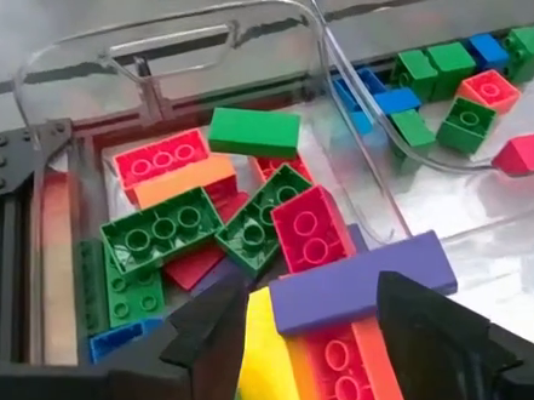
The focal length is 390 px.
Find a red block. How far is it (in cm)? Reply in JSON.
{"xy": [316, 243], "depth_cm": 19.8}
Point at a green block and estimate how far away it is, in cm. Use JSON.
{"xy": [250, 132], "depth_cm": 26.6}
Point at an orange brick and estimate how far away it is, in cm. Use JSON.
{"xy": [208, 173], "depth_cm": 26.0}
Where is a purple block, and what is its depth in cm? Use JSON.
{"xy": [325, 296], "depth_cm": 17.0}
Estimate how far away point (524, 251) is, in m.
0.27
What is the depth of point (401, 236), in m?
0.27
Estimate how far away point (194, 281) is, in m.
0.25
